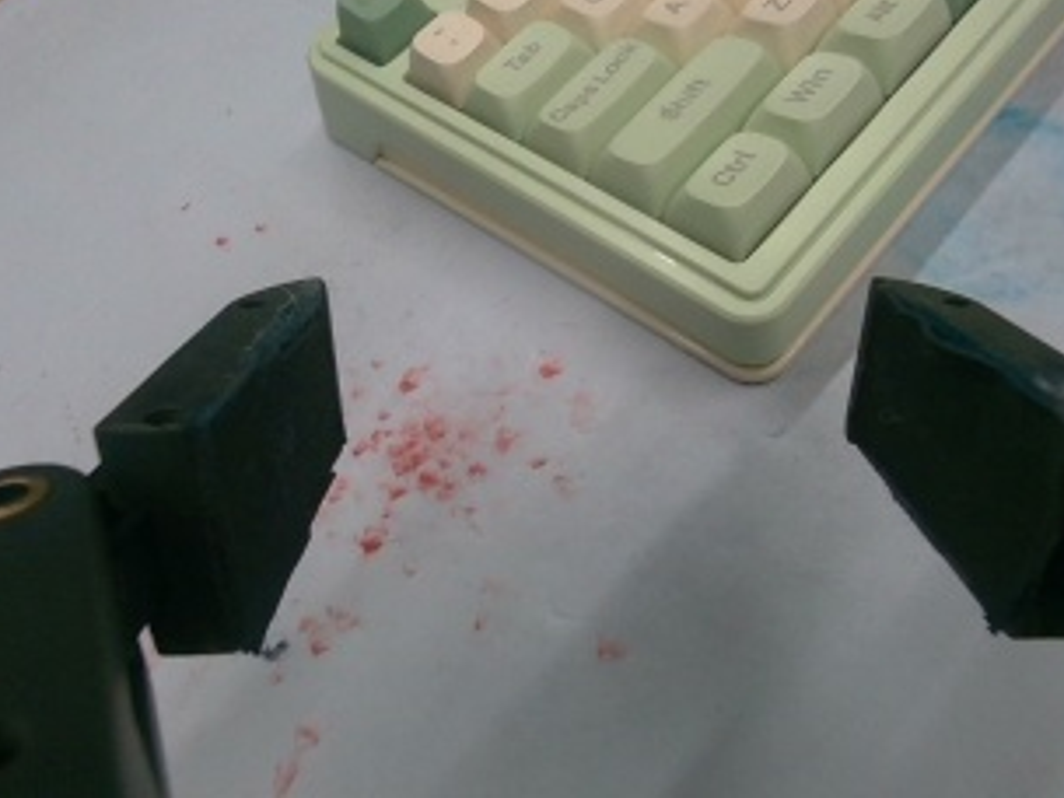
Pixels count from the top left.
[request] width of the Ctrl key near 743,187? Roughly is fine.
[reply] ~0.02 m.
